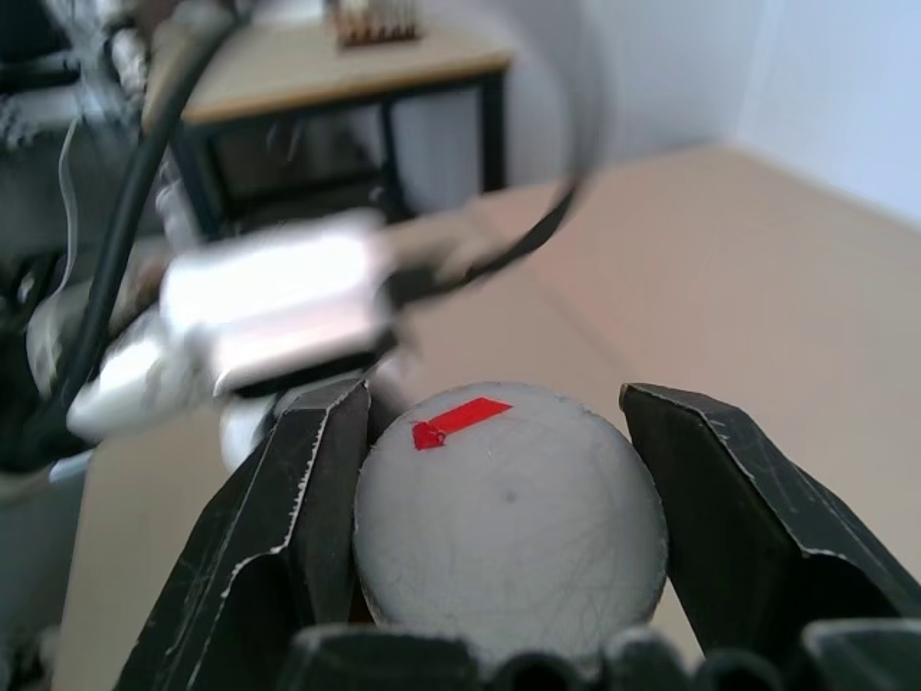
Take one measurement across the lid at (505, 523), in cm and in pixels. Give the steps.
Physical span ≈ 4.4 cm
Edge pixels: (354, 523), (665, 523)
Apparent span = 665 - 354 = 311 px
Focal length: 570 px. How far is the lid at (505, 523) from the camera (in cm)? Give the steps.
Depth = focal length × physical span / apparent span = 570 × 4.4 / 311 = 8.1 cm
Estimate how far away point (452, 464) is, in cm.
8.4
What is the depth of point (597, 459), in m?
0.084
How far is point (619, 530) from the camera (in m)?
0.077
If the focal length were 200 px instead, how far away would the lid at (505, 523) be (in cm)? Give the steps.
Depth = focal length × physical span / apparent span = 200 × 4.4 / 311 = 2.8 cm
